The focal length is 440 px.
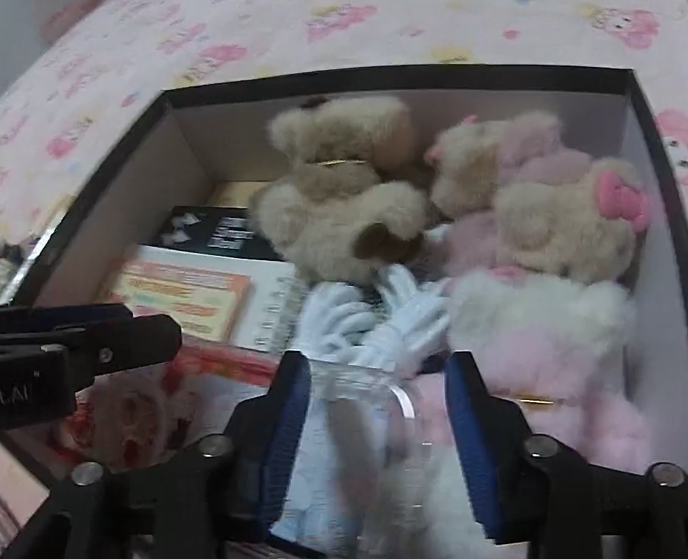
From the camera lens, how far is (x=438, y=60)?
1.167 feet

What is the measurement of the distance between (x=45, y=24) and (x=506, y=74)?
2.56m

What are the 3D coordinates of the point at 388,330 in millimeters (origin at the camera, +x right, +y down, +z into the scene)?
(18, 21, 177)

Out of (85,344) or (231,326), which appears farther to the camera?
(231,326)

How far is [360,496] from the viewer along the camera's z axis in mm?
130

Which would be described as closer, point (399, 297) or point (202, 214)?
point (399, 297)

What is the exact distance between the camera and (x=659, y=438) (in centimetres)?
11.9

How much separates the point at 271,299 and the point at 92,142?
41.4 cm

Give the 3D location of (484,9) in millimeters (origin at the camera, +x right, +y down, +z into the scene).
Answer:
(146, -286, 387)

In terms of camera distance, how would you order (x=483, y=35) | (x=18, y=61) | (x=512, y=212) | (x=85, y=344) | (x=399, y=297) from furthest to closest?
(x=18, y=61) > (x=483, y=35) > (x=399, y=297) > (x=512, y=212) > (x=85, y=344)

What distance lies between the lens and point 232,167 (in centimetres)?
30.8

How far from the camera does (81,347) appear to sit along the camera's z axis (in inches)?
4.67

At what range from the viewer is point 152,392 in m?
0.19

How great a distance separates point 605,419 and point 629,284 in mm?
72

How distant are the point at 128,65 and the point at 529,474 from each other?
722mm

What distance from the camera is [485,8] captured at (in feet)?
1.27

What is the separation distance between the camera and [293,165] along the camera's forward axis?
21.9cm

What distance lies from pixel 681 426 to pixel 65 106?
2.627ft

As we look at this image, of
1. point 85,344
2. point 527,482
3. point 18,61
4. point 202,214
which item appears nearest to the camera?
point 527,482

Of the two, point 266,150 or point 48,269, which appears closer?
point 48,269

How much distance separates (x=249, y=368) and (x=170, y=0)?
88.9cm

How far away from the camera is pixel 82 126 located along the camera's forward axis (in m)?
0.50

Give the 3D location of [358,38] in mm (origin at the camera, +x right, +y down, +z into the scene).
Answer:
(12, -247, 406)
